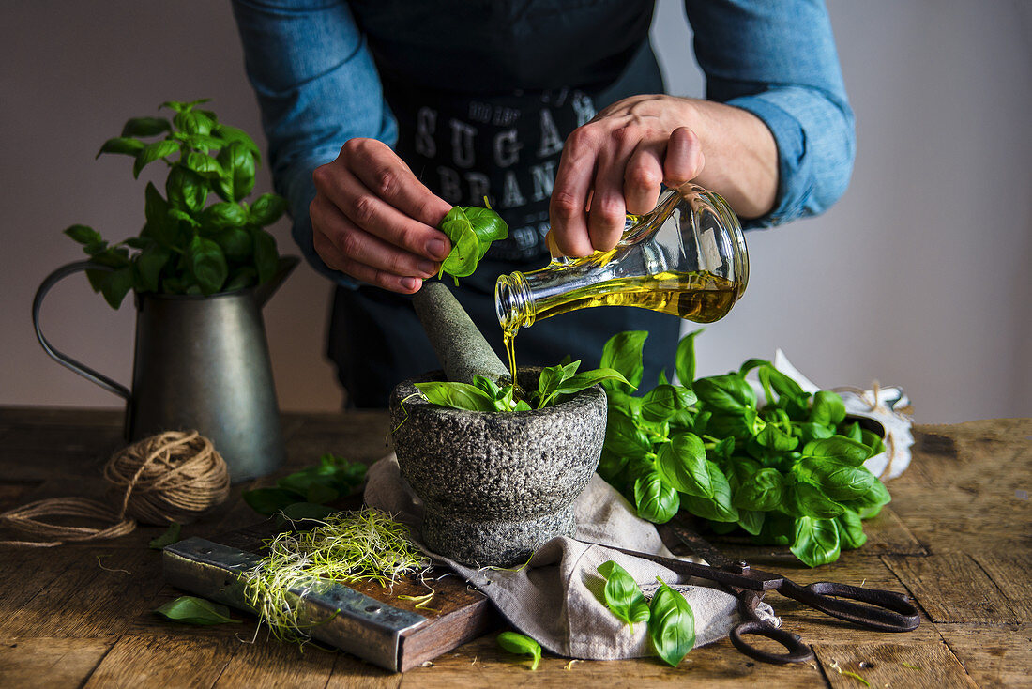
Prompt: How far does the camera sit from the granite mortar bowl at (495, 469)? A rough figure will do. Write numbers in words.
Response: Seven hundred ninety-four millimetres.

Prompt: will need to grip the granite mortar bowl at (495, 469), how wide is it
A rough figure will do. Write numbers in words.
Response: One hundred thirty millimetres.

